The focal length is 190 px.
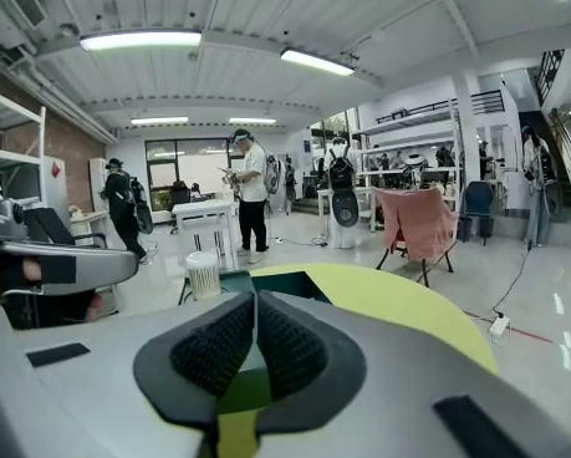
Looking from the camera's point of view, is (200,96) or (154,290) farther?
(200,96)

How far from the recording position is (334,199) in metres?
2.45

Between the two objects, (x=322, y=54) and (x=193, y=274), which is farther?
(x=322, y=54)

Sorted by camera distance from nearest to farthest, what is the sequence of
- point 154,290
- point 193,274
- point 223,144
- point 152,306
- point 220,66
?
point 193,274 → point 152,306 → point 154,290 → point 220,66 → point 223,144

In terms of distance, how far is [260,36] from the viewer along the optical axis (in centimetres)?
171.9

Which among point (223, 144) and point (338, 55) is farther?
point (223, 144)

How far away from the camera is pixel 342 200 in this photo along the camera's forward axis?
2.42 meters

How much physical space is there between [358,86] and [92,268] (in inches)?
191.90

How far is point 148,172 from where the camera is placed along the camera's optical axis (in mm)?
4179

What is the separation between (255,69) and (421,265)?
372.8cm

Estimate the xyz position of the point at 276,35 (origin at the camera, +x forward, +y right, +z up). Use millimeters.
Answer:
(1734, -17, 2526)

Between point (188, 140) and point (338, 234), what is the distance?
15.064ft

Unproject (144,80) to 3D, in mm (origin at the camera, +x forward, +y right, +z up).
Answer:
(2022, -2312, 2460)

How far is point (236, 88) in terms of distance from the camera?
3077mm

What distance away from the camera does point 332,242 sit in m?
2.71

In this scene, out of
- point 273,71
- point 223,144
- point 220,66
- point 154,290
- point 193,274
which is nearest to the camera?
point 193,274

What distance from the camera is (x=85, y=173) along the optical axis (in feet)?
8.59

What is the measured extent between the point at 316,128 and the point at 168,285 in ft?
17.94

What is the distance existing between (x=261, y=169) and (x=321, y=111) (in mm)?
3920

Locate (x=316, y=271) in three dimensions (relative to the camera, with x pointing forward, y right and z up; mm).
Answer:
(587, 96, -132)

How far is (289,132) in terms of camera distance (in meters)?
5.14

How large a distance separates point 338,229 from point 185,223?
1.98 metres

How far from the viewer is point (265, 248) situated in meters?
2.56
